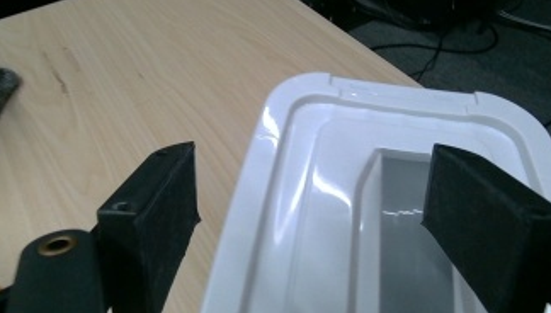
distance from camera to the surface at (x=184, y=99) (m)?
It's roughly 0.412 m from the lens.
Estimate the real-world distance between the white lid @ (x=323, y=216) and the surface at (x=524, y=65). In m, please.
About 1.722 m, straight-line.
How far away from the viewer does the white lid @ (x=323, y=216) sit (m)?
Its depth is about 0.183 m.
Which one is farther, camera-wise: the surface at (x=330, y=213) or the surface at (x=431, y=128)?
The surface at (x=431, y=128) is deeper.
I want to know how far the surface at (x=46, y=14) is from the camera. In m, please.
Its depth is about 0.511 m.
